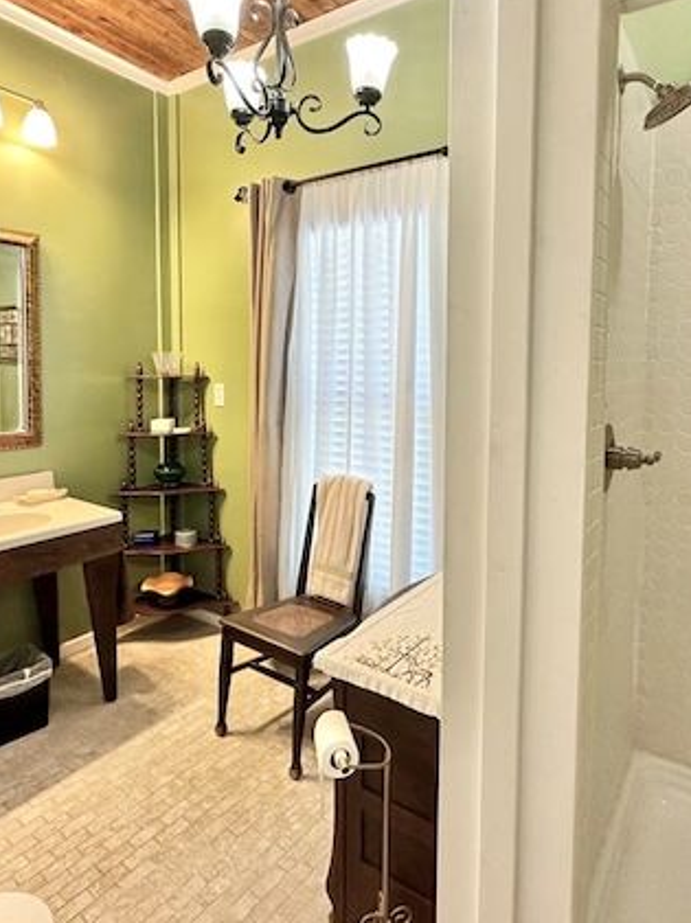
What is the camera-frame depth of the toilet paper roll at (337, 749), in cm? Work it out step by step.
Edges: (330, 709), (340, 780)
Real size across the line of sight: about 12.0 cm
Size in pixels = sqrt((340 - 330)^2 + (780 - 709)^2) = 72 px
Focal length: about 560 px
Distance from the camera = focal length * real size / size in pixels = 560 * 12.0 / 72 = 93.3 cm
